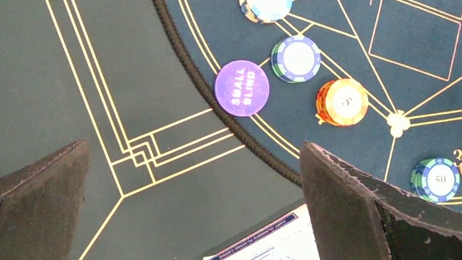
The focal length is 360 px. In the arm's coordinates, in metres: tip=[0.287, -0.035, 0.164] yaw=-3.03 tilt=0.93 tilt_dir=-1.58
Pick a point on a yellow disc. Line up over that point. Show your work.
Yellow disc: at (346, 95)
Where the gripper would land: (174, 134)
Gap right in the picture ≈ 0.145 m
Gap up in the picture ≈ 0.033 m
Picture right, in the arm's axes = (cos(yaw), sin(yaw)) = (cos(-3.03), sin(-3.03)) = (-0.994, -0.111)
Picture up, in the arm's axes = (-sin(yaw), cos(yaw)) = (0.111, -0.994)
Move = gap right * picture right + gap up * picture up = 0.145 * (-0.994, -0.111) + 0.033 * (0.111, -0.994) = (-0.140, -0.049) m
New position = tip + move = (0.287, -0.035) + (-0.140, -0.049) = (0.147, -0.084) m
Distance to move = sqrt((-0.140)^2 + (-0.049)^2) = 0.148 m
Lined up already (within 0.02 m)? 0.148 >= 0.02, so no
